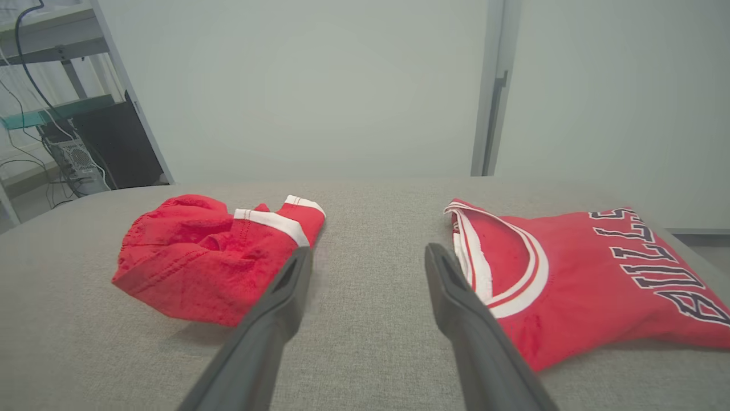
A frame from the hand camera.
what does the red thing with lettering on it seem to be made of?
some kind of fabric

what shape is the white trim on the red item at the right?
it curves around in a rounded loop, like a neckline.

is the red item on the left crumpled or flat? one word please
crumpled

In this picture, how far from the camera is point <337, 92>? Answer in a sentence.
It's roughly 728 mm from the lens.

